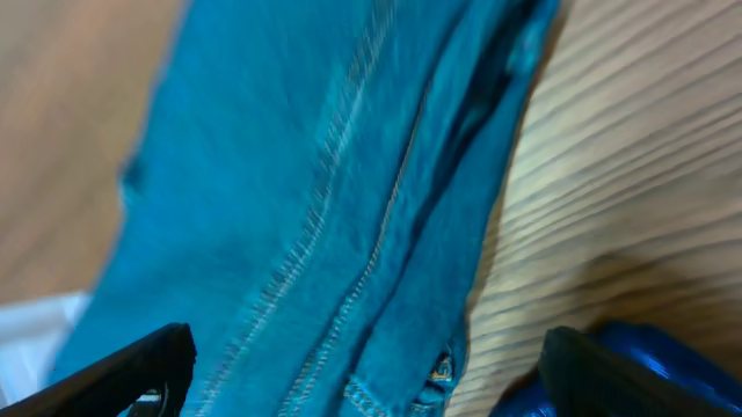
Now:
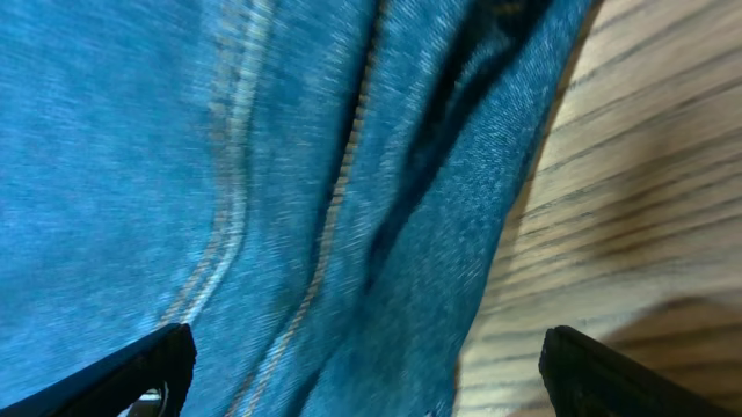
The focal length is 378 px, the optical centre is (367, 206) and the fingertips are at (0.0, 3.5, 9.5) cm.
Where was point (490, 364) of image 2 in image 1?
[489, 318]
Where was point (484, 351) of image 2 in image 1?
[484, 308]
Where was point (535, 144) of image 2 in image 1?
[508, 160]
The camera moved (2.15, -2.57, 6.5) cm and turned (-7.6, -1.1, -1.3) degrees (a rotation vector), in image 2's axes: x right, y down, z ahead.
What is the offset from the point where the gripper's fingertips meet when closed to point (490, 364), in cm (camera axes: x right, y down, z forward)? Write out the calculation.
In image 1: (489, 318)
Lens distortion: small
With the camera's turn undone = (489, 318) rotated by (7.6, 1.1, 1.3) degrees = (491, 268)
Disparity in y = 268 − 364 = -96 px
Pixels from centre = 268 − 206 = 62 px
Depth = (focal length × move down − pixels from centre × move ahead) / disparity = (378 × (-2.57) − 62 × 6.5) / (-96) = (-971.46 − 403) / (-96) = -1374.46 / (-96) = 14.3 cm
Right of the camera = (x − centre x) × depth / focal length = (490 − 367) × 14.3 / 378 = 4.7 cm
Down from the camera = (y − centre y) × depth / focal length = (364 − 206) × 14.3 / 378 = 6.0 cm
From the fingertips = (right, down, depth) − fingertips = (4.7, 6.0, 14.3) − (0.0, 3.5, 9.5) = (4.7, 2.5, 4.8) cm
Between the fingers? no
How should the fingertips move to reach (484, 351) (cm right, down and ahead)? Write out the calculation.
In image 1: (484, 308)
Lens distortion: small
With the camera's turn undone = (484, 308) rotated by (7.6, 1.1, 1.3) degrees = (487, 259)
Disparity in y = 259 − 351 = -92 px
Pixels from centre = 259 − 206 = 53 px
Depth = (focal length × move down − pixels from centre × move ahead) / disparity = (378 × (-2.57) − 53 × 6.5) / (-92) = (-971.46 − 344.5) / (-92) = -1315.96 / (-92) = 14.3 cm
Right of the camera = (x − centre x) × depth / focal length = (484 − 367) × 14.3 / 378 = 4.4 cm
Down from the camera = (y − centre y) × depth / focal length = (351 − 206) × 14.3 / 378 = 5.5 cm
From the fingertips = (right, down, depth) − fingertips = (4.4, 5.5, 14.3) − (0.0, 3.5, 9.5) = (4.4, 2.0, 4.8) cm
Between the fingers? no
